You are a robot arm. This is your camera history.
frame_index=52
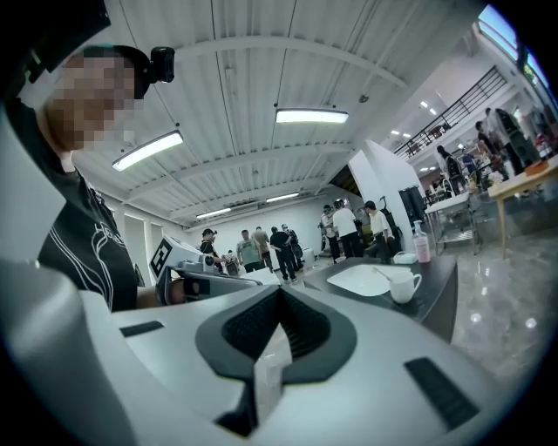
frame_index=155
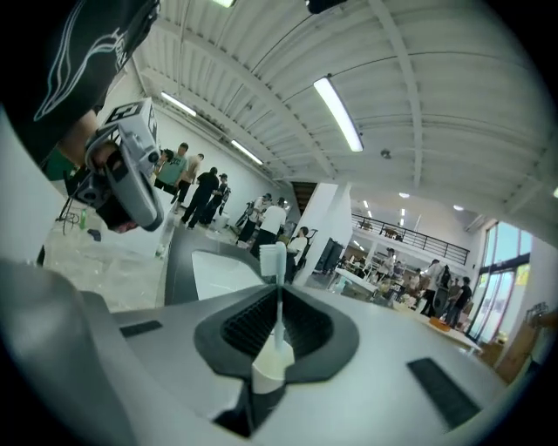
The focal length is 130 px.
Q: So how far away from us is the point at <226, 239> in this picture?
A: ~11.0 feet
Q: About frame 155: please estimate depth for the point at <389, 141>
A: ~4.6 feet
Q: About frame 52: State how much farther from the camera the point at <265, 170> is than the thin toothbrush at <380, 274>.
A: ~8.4 feet
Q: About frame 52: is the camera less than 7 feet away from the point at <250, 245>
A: No
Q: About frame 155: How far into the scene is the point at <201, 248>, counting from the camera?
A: ~1.9 feet
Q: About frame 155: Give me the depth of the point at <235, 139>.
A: ~10.7 feet
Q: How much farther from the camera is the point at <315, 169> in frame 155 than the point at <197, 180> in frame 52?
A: 2.7 feet
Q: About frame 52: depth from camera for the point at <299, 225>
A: ~14.3 feet
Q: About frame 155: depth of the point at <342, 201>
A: ~8.6 feet
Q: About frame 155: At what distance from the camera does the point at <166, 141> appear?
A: ~8.8 feet
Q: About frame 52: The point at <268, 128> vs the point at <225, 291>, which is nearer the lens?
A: The point at <225, 291>
